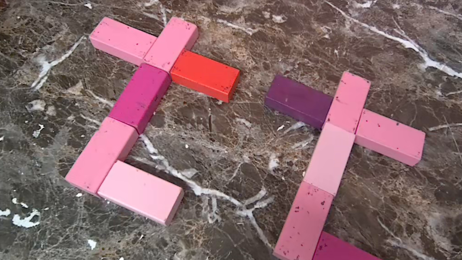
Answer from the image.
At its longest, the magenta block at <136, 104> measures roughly 2 inches.
